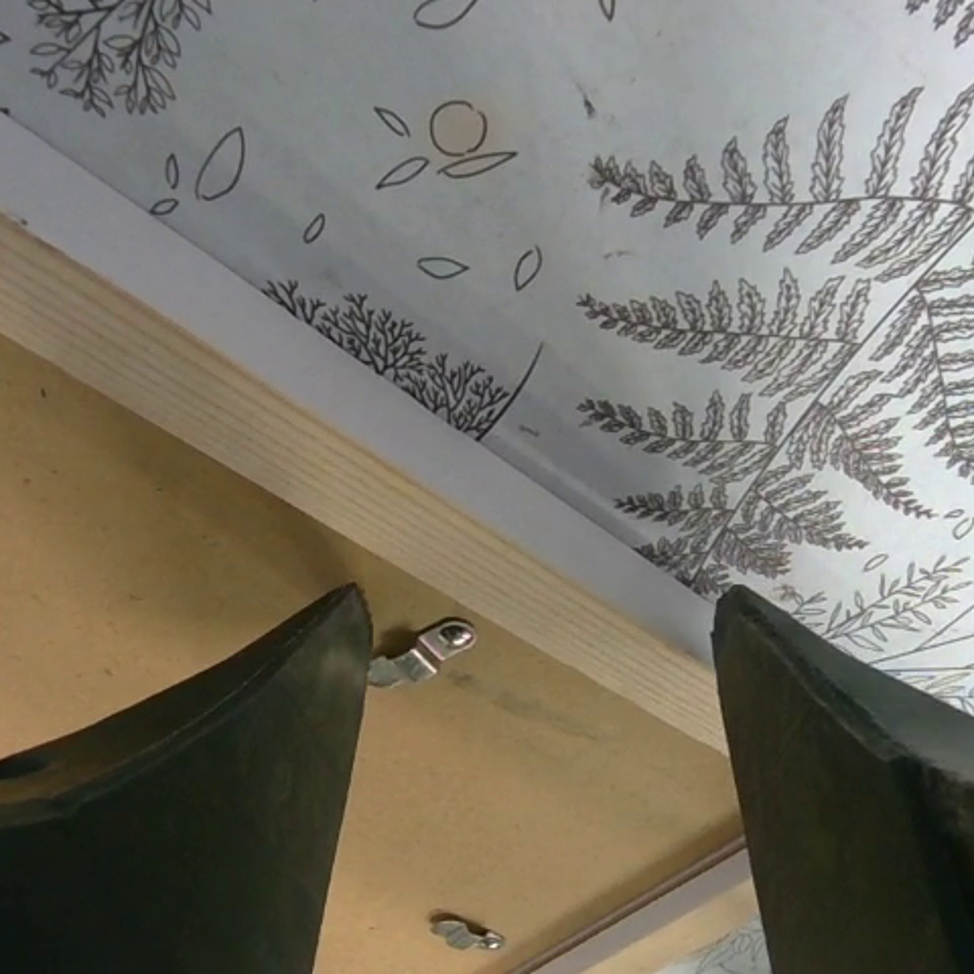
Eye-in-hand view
gripper lateral delta to the metal clip at (449, 638):
1.6cm to the left
